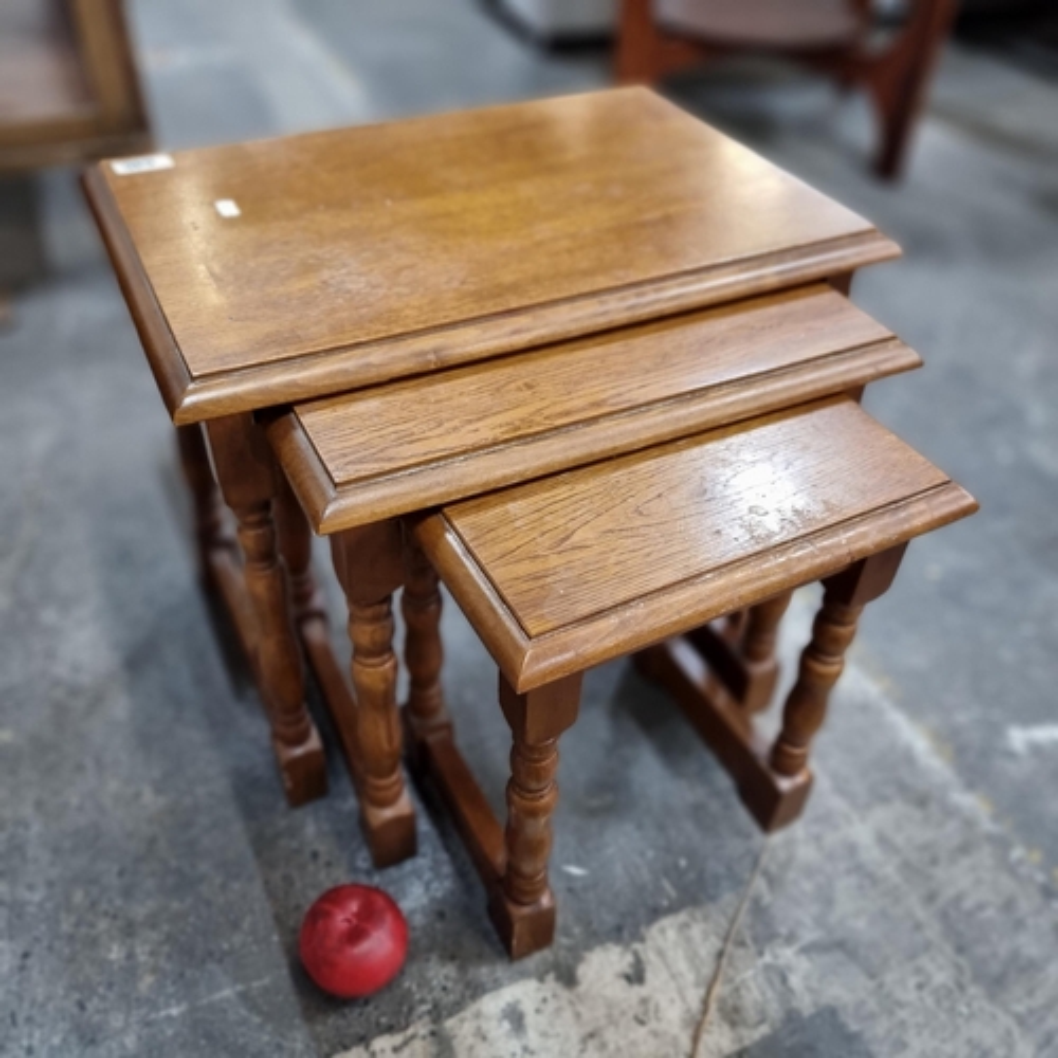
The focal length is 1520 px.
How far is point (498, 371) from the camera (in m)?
1.01
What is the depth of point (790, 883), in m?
1.22
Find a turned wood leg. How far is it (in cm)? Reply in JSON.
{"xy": [267, 602], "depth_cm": 111.2}
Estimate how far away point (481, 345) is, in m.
1.00
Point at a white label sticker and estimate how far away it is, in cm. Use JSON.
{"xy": [142, 163], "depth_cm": 114.9}
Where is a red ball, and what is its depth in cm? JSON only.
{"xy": [354, 940], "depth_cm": 107.3}
